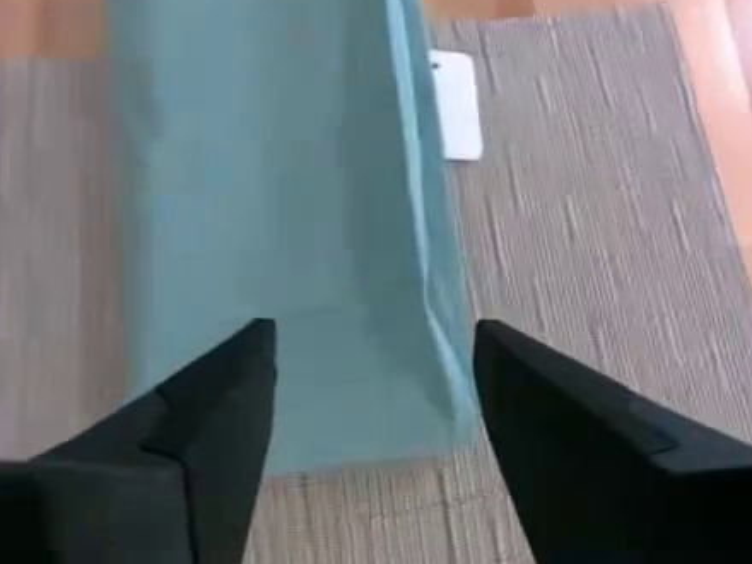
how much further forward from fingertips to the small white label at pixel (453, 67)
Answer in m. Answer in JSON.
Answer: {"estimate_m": 0.165}
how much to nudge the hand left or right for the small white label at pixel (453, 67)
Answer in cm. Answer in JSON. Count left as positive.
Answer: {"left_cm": -3.8}
